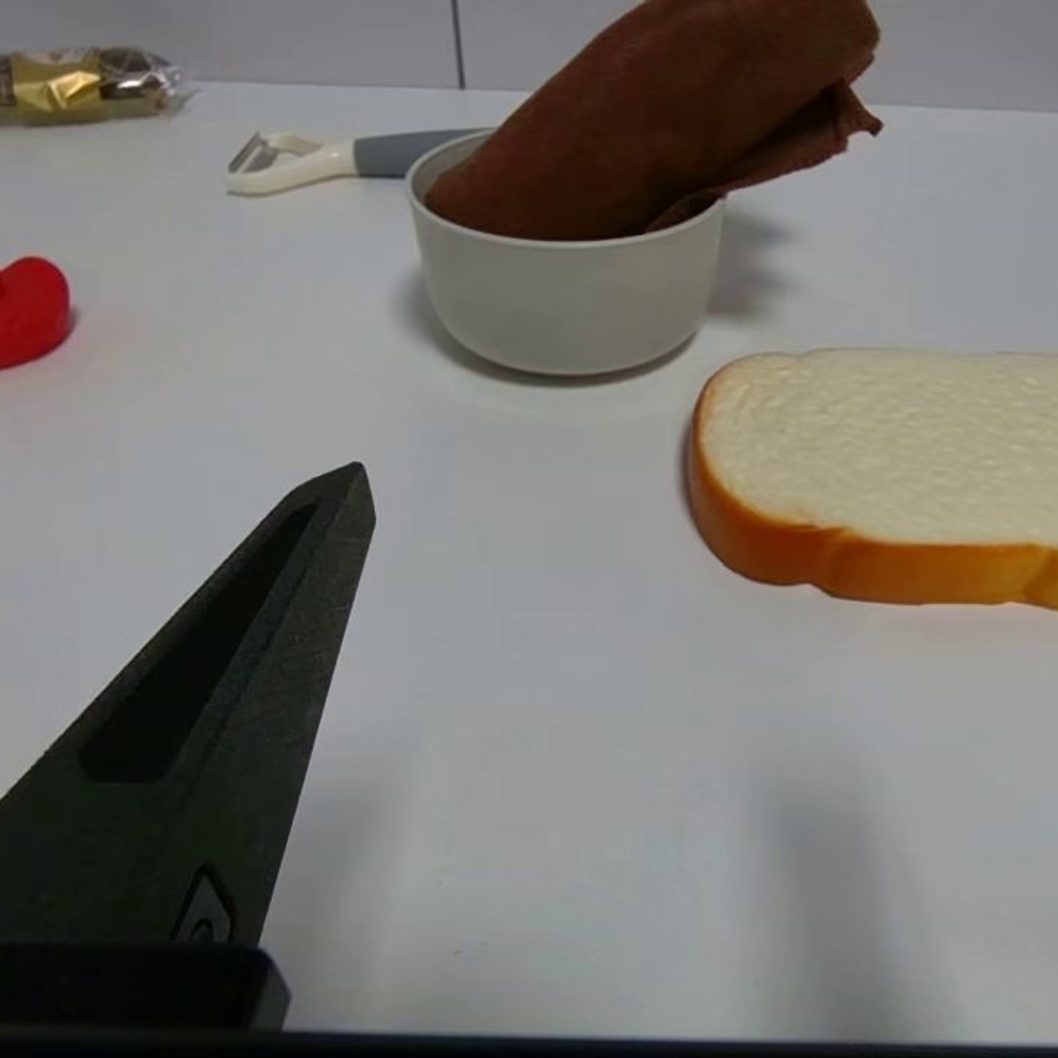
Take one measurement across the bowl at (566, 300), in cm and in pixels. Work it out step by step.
Real span: about 10.6 cm
Edge pixels: (414, 223), (706, 312)
Span in the image = sqrt((706 - 414)^2 + (312 - 223)^2) = 305 px
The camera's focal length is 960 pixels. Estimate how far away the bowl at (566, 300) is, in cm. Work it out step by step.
Depth = focal length * real span / span in the image = 960 * 10.6 / 305 = 33.4 cm
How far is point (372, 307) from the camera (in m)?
0.38
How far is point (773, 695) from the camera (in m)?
0.24
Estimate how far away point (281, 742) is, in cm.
9.7
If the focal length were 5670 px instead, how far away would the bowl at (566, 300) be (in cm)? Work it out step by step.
Depth = focal length * real span / span in the image = 5670 * 10.6 / 305 = 197.1 cm
